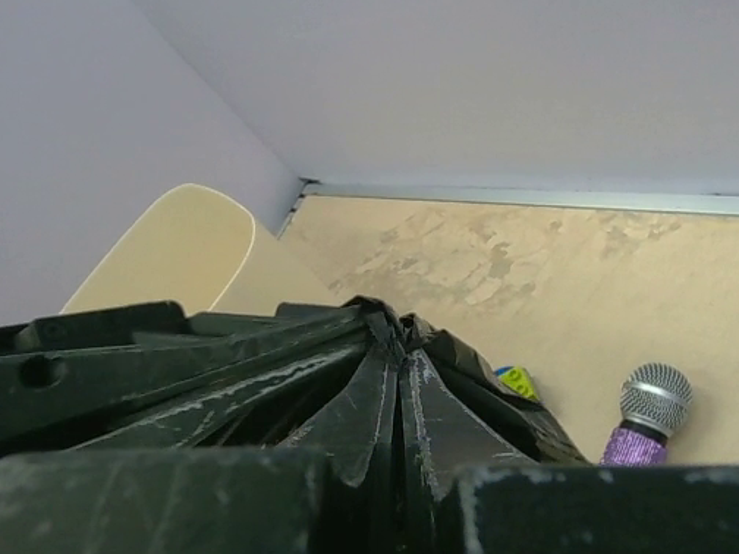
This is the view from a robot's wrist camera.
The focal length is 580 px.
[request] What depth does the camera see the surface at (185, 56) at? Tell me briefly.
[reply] Close to 823 millimeters.
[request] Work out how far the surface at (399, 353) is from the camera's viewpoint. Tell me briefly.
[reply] 132 millimeters from the camera.
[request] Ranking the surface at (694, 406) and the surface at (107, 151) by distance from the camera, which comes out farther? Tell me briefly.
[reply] The surface at (107, 151) lies farther out.
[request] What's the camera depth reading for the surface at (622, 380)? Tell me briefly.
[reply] 474 millimeters or so.
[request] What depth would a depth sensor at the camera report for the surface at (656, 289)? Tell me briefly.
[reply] Close to 502 millimeters.
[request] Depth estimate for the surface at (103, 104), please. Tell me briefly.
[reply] I'd say 766 millimeters.
